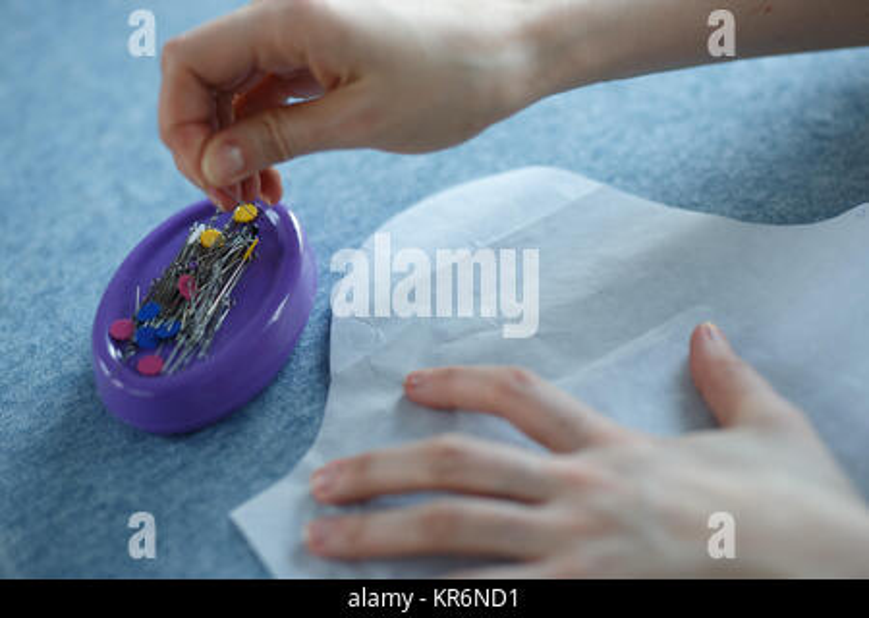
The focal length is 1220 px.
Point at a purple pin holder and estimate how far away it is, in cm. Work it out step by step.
Position in the image: (232, 344)
Opposite edges: (112, 412), (306, 240)
Size in pixels = √((306 - 112)² + (412 - 240)²) = 259 px
True size ≈ 9.8 cm
Depth = focal length · true size / size in pixels = 1220 · 9.8 / 259 = 46.2 cm
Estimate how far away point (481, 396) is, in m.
0.43
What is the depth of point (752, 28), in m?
0.50
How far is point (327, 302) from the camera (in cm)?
50.5
